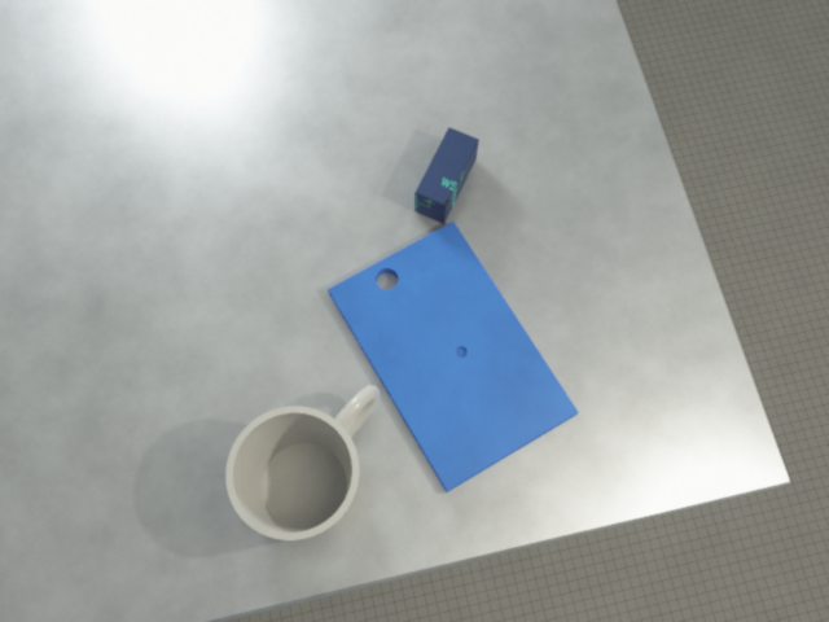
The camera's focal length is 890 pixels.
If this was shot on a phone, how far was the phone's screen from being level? Roughly 19°
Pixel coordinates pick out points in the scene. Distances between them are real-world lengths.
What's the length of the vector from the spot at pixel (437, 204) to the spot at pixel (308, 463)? Roughly 22cm
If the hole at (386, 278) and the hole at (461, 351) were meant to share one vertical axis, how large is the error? Roughly 8cm
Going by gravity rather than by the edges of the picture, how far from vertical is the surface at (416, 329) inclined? Roughly 90°
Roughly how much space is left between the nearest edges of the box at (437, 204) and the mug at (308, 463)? Roughly 15cm
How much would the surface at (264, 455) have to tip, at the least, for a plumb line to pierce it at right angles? Roughly 82°
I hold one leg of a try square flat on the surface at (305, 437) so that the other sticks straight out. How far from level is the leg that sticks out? Roughly 8°
